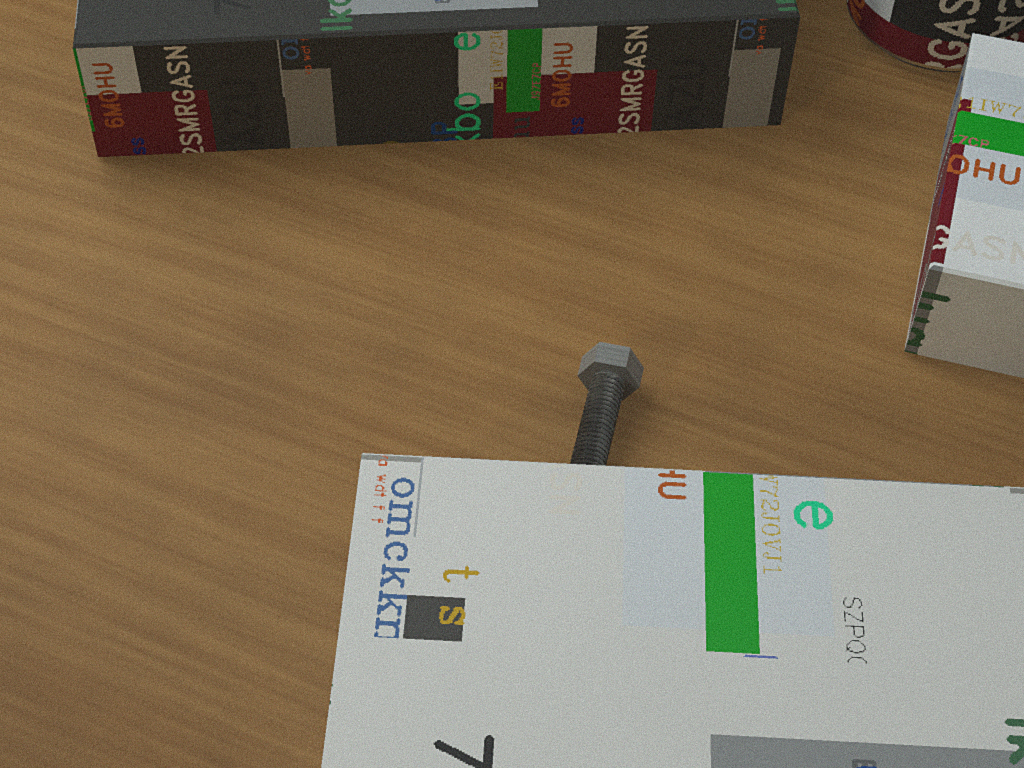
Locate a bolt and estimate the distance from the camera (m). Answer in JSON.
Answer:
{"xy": [604, 398], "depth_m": 0.396}

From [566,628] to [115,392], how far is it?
0.429ft

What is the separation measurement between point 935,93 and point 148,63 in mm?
206

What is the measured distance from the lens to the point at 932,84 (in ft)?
1.561

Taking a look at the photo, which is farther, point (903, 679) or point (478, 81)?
point (478, 81)

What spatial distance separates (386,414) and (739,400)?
0.081 meters

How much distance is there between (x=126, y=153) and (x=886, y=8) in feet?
0.661

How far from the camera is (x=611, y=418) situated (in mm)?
394

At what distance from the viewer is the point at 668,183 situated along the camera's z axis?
45.1 centimetres

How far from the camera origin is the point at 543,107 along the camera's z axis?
17.79 inches

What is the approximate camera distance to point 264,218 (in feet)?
1.449

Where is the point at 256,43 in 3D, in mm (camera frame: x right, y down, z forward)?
(-62, -82, 428)

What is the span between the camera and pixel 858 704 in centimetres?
32.9

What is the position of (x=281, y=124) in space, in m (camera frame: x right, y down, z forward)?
(-0.058, -0.066, 0.449)

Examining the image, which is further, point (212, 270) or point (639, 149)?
point (639, 149)

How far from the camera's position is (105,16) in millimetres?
430

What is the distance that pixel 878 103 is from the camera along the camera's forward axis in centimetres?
47.1

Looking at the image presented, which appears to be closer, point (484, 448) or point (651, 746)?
point (651, 746)
